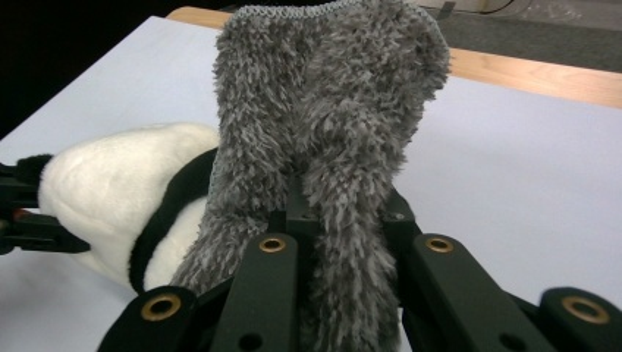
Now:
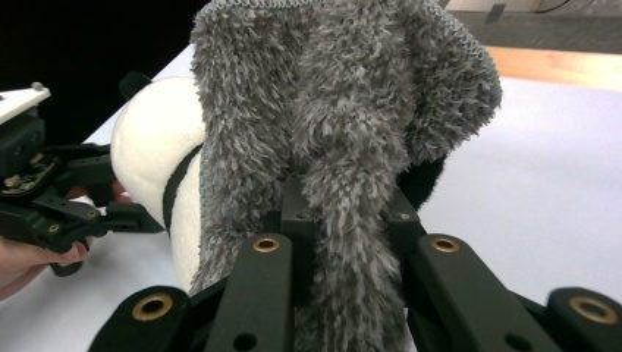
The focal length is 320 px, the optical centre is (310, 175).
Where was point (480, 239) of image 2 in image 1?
[417, 216]
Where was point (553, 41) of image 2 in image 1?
[494, 41]
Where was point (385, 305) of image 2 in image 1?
moved
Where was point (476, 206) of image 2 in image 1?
[415, 187]
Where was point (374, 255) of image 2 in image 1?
moved
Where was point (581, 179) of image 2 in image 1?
[499, 165]
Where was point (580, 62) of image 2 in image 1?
[506, 65]
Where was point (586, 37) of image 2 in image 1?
[520, 39]
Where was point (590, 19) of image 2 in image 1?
[524, 24]
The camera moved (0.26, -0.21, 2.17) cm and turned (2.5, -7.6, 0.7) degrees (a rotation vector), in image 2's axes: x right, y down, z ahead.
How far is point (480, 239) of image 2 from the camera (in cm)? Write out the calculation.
Match in image 1: (417, 216)
Lens distortion: small
Corrected for the turn = (417, 216) rotated by (-2.5, 7.6, -0.7) degrees = (468, 231)
Shift in x = 468 - 480 = -12 px
Pixels from centre = 468 - 310 = 158 px
Depth = (focal length * move right - pixels from centre * move ahead) / shift = (320 * 0.26 - 158 * 2.17) / (-12) = (83.2 - 342.86) / (-12) = -259.66 / (-12) = 21.6 cm
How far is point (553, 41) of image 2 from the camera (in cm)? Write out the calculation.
Match in image 1: (494, 41)
Lens distortion: small
Corrected for the turn = (494, 41) rotated by (-2.5, 7.6, -0.7) degrees = (550, 43)
Shift in x = 550 - 553 = -3 px, too small to triangulate
Depth: about 117.3 cm
